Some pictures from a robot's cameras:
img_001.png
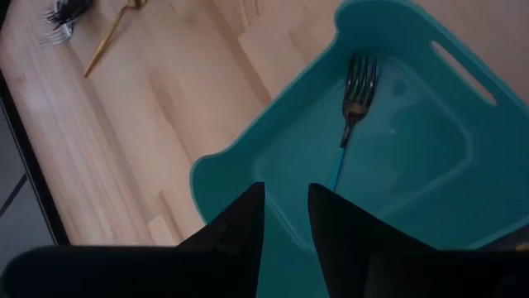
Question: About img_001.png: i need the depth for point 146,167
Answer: 0.381 metres

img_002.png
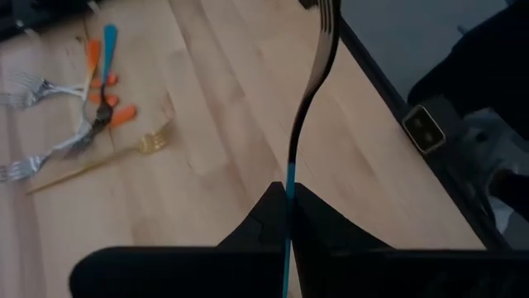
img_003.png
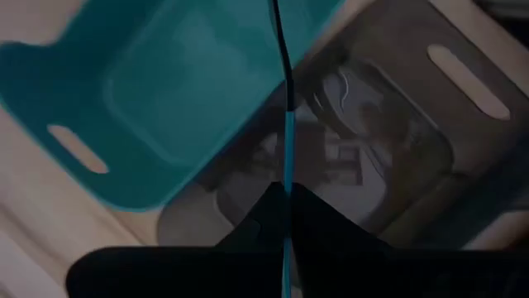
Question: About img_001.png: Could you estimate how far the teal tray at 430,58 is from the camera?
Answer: 0.171 metres

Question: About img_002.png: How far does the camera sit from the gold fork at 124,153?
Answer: 0.339 metres

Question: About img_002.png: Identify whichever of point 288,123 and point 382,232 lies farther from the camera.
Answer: point 288,123

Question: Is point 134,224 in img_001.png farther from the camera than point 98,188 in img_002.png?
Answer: yes

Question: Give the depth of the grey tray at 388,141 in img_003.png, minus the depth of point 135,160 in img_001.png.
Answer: -0.174 metres

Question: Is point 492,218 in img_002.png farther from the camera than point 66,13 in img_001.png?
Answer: no

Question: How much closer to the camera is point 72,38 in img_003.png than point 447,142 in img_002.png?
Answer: 0.055 metres

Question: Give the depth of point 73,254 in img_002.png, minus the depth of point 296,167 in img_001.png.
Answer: 0.043 metres

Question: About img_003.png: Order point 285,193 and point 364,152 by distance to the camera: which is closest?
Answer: point 285,193

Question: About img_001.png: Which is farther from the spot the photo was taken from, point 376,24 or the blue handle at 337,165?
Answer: the blue handle at 337,165

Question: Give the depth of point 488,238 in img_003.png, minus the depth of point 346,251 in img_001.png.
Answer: 0.138 metres

